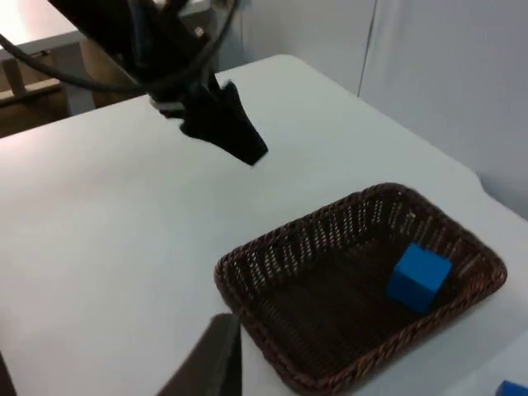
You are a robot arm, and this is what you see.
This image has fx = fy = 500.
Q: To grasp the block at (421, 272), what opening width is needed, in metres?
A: roughly 0.050 m
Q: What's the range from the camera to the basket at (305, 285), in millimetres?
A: 606 mm or so.
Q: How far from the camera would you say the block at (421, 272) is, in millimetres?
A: Estimated at 557 mm.
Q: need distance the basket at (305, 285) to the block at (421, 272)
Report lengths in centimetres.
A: Close to 13.4 cm.
